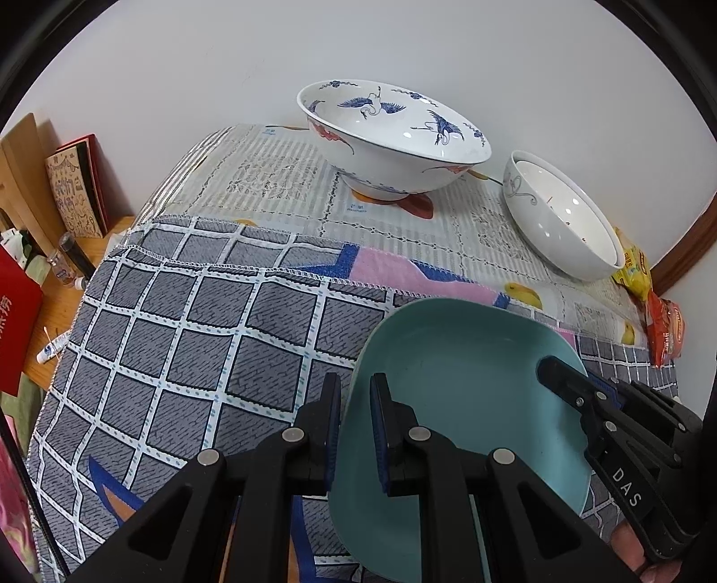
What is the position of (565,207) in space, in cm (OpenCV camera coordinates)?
(30.8, -15.2, 29.2)

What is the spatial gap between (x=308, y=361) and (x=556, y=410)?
15.3 centimetres

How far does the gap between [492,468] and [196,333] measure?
6.21 inches

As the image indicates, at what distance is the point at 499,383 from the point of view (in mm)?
137

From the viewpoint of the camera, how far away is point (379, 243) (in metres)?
0.21

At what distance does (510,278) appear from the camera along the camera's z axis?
0.23m

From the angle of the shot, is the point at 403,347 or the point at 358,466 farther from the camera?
the point at 403,347

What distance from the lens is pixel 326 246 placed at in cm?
19.5

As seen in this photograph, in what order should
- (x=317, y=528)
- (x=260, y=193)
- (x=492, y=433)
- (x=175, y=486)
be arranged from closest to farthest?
1. (x=175, y=486)
2. (x=317, y=528)
3. (x=492, y=433)
4. (x=260, y=193)

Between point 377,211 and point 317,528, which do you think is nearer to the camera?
point 317,528

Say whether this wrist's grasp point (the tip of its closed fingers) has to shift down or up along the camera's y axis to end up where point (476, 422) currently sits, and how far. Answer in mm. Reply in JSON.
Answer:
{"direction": "down", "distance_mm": 25}

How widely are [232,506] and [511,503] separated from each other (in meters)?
0.07

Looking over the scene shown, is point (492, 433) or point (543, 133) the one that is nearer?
point (492, 433)

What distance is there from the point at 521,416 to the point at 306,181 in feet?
0.85

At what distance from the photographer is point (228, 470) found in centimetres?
6.4

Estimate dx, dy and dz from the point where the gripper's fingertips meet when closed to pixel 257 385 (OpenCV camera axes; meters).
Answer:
(-0.049, 0.003, 0.003)

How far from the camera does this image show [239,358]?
5.30 inches

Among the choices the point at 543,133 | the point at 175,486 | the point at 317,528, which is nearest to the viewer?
the point at 175,486

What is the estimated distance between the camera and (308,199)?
0.746ft

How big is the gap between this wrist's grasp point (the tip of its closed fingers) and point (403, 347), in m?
0.03

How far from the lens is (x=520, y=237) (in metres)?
0.27

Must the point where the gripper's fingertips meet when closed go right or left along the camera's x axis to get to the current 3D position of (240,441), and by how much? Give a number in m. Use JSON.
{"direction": "left", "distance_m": 0.055}

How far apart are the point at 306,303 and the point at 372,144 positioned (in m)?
0.11

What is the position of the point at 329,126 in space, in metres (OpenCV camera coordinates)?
(-0.017, -0.126, 0.155)

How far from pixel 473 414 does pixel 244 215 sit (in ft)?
0.71

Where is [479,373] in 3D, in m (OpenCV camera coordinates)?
(0.069, 0.034, 0.138)

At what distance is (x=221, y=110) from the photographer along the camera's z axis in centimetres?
26.6
